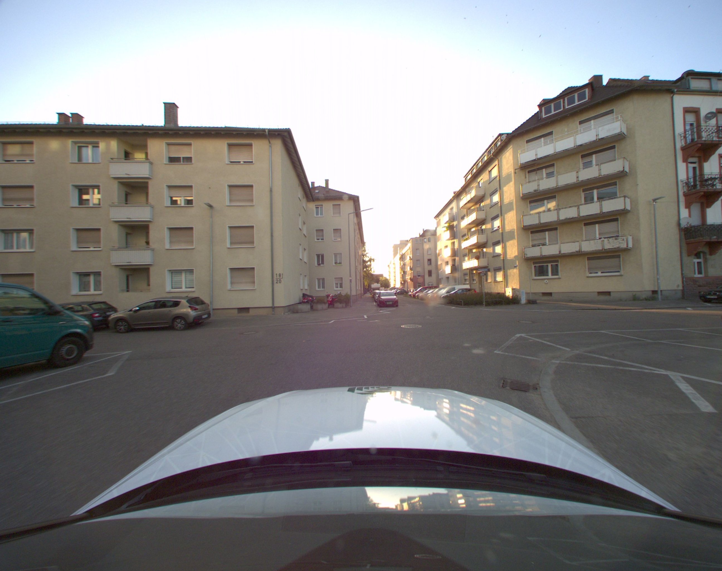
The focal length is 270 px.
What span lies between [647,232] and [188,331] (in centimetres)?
3102

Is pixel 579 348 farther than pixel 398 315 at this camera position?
No

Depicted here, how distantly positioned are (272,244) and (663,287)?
28343 millimetres

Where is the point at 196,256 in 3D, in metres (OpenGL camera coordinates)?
(-11.07, 1.75, -17.60)

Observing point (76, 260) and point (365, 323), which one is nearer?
point (365, 323)

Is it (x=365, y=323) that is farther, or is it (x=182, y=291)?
(x=182, y=291)

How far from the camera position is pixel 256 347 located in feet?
24.3

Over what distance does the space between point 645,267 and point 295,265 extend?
26496 millimetres

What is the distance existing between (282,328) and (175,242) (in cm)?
1112

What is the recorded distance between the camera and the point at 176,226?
17579 millimetres

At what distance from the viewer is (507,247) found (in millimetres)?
27487

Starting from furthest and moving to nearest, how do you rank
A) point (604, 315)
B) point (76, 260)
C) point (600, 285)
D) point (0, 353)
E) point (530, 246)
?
point (530, 246), point (600, 285), point (76, 260), point (604, 315), point (0, 353)

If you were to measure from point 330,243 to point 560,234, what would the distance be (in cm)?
2427

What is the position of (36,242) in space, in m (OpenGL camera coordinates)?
(-20.80, 2.55, -17.03)

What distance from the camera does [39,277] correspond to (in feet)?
55.6

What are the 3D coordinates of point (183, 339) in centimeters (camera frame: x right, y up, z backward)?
(-681, -203, -1006)

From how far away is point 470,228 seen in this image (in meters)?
36.5

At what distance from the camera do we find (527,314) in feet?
47.3

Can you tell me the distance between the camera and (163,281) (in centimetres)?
1742

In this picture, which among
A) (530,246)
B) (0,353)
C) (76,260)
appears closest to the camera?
(0,353)

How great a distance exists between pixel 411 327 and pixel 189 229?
15974 mm

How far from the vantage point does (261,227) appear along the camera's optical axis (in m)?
17.9

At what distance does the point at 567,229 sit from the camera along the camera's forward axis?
75.3 feet
